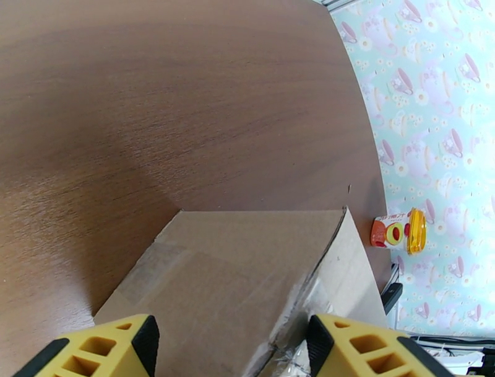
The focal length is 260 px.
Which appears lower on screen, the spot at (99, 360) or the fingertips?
the spot at (99, 360)
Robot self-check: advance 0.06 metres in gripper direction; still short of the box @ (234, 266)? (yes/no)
no
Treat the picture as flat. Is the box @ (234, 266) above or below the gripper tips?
above
